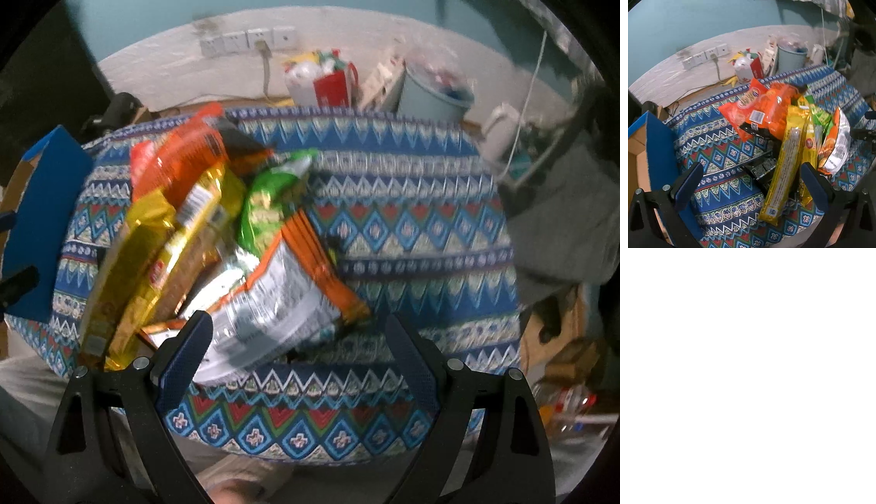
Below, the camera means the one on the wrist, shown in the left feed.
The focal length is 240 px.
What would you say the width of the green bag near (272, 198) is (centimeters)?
Maybe 4.6 cm.
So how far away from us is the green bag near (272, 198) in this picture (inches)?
7.9 in or so.
